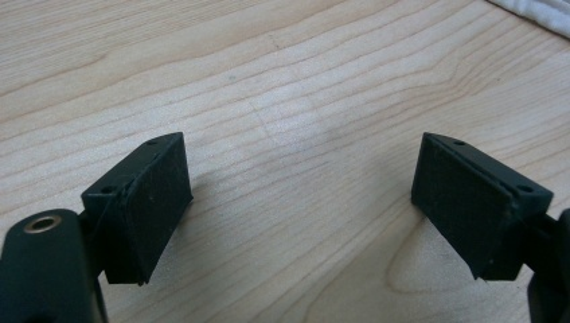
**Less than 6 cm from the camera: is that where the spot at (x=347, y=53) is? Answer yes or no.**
no

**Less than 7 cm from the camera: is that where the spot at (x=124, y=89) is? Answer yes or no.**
no

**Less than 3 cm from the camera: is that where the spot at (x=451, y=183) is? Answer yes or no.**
no

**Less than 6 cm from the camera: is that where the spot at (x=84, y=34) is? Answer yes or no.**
no

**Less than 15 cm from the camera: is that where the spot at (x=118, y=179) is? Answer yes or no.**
yes

